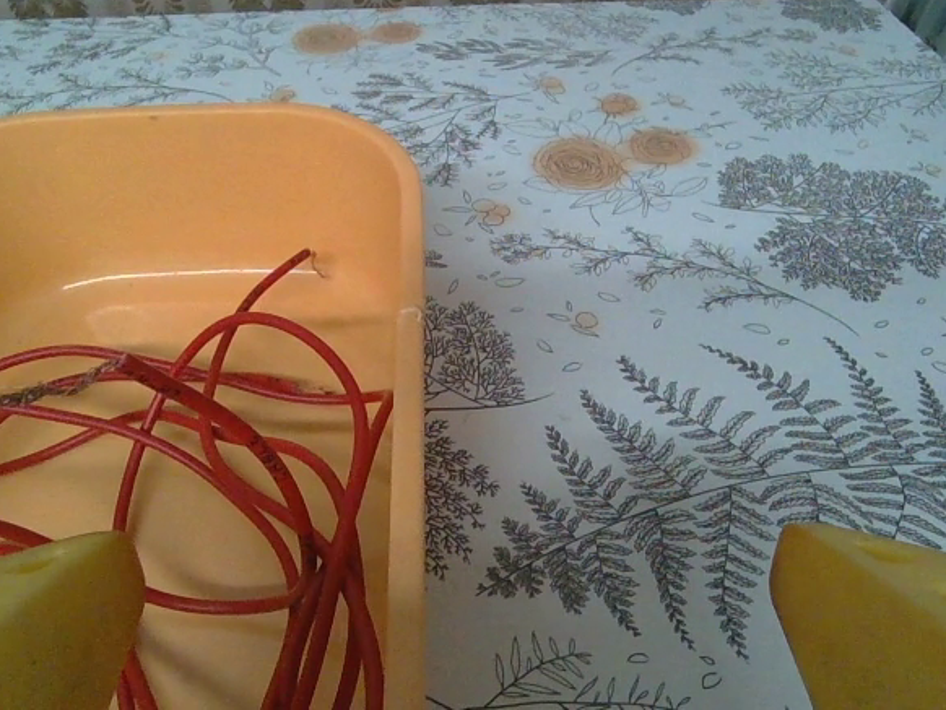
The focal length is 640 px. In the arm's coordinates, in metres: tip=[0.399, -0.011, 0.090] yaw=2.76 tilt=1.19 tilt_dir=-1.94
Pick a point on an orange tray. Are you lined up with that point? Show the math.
Orange tray: pixel (117, 226)
Going straight down, the gripper lands at: (463, 690)
Offset right in the image: about -0.113 m
Offset up in the image: about 0.132 m
Image right, in the arm's axes = (cos(yaw), sin(yaw)) = (cos(2.76), sin(2.76)) = (-0.928, 0.372)
Image up, in the arm's axes = (-sin(yaw), cos(yaw)) = (-0.372, -0.928)
Move = offset right * image right + offset up * image up = -0.113 * (-0.928, 0.372) + 0.132 * (-0.372, -0.928) = (0.056, -0.165) m
Goal = tip + move = (0.399, -0.011) + (0.056, -0.165) = (0.455, -0.176) m
Distance to move = sqrt(0.056^2 + (-0.165)^2) = 0.174 m
Lined up (within 0.02 m)? 0.174 >= 0.02, so no
